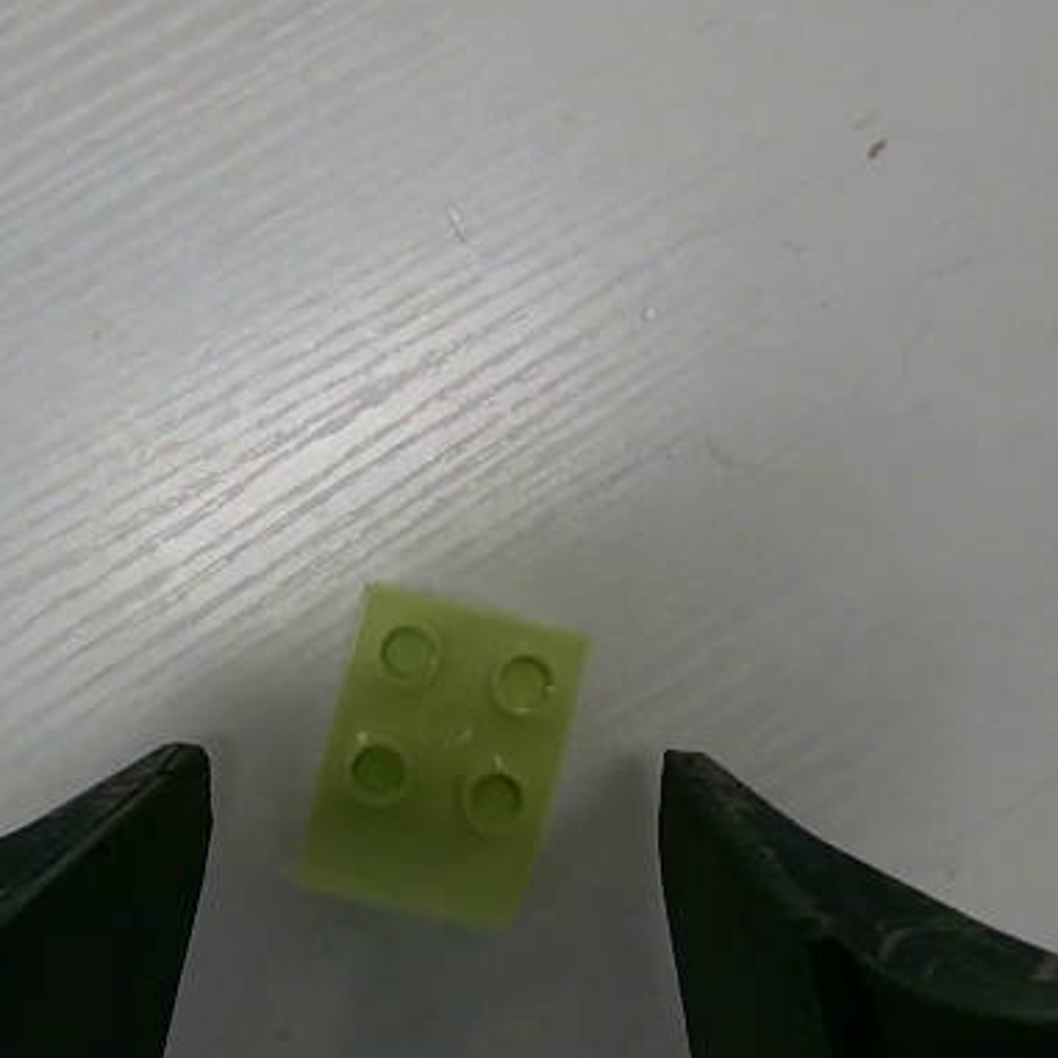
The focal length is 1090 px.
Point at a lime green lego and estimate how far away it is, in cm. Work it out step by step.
Position in the image: (442, 765)
Edge pixels: (406, 909), (480, 612)
Size in pixels = sqrt((480 - 406)**2 + (909 - 612)**2) = 306 px
Real size ~ 4.2 cm
Depth = focal length * real size / size in pixels = 1090 * 4.2 / 306 = 15.0 cm
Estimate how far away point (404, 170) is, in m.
0.159
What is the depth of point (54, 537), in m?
0.160
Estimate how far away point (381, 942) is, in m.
0.167
